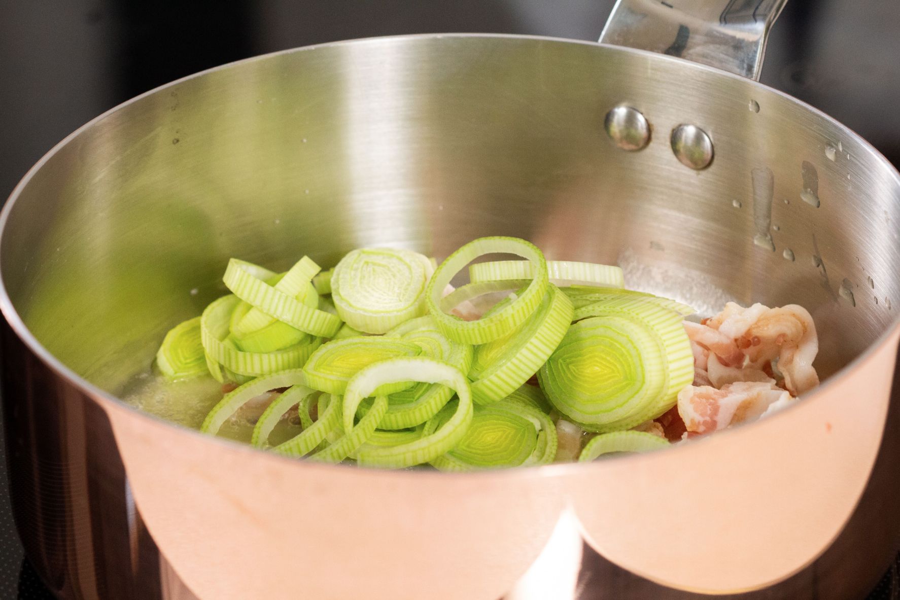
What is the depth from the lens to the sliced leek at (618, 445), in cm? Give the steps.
Opposite edges: (578, 458), (668, 442)
Physical size parallel to the image plane ≈ 2.2 cm
Size in pixels = √((668 - 578)² + (458 - 442)²) = 91 px
Focal length ≈ 2370 px
Depth = focal length · physical size / size in pixels = 2370 · 2.2 / 91 = 57.3 cm
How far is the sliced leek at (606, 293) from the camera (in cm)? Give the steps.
Opposite edges: (569, 298), (693, 308)
Physical size parallel to the image plane ≈ 3.1 cm
Size in pixels = √((693 - 569)² + (308 - 298)²) = 124 px
Depth = focal length · physical size / size in pixels = 2370 · 3.1 / 124 = 59.2 cm
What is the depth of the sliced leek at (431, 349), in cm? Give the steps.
Opposite edges: (421, 316), (421, 423)
Physical size parallel to the image plane ≈ 2.6 cm
Size in pixels = 423 - 316 = 107 px
Depth = focal length · physical size / size in pixels = 2370 · 2.6 / 107 = 57.6 cm
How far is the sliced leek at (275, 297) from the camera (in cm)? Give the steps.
Opposite edges: (225, 273), (336, 332)
Physical size parallel to the image plane ≈ 3.2 cm
Size in pixels = √((336 - 225)² + (332 - 273)²) = 126 px
Depth = focal length · physical size / size in pixels = 2370 · 3.2 / 126 = 60.2 cm
